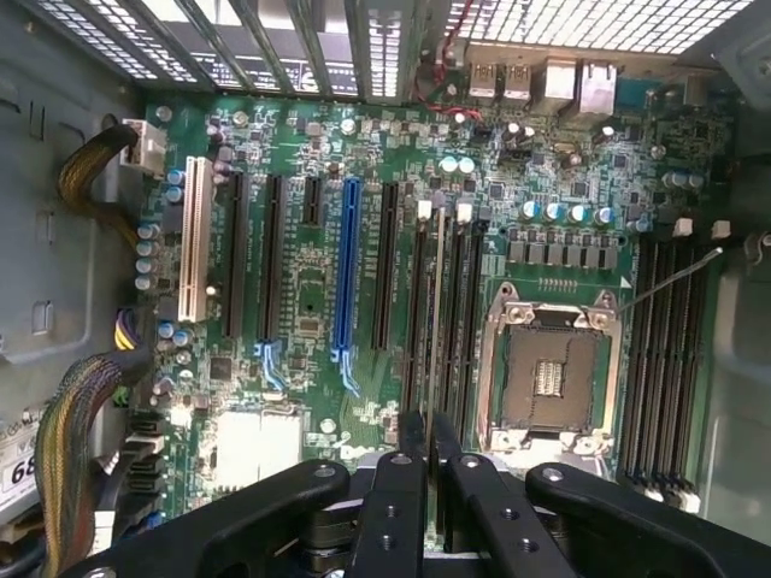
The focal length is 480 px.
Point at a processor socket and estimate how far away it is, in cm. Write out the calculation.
Location: (548, 367)
Endpoints: (480, 365), (616, 376)
Span in pixels = √((616 − 480)² + (376 − 365)²) = 136 px
Actual span ≈ 7.6 cm
Depth = focal length × actual span ÷ span in pixels = 480 × 7.6 ÷ 136 = 26.8 cm
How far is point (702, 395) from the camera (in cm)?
26.2
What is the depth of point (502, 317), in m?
0.258
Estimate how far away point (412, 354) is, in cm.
25.8
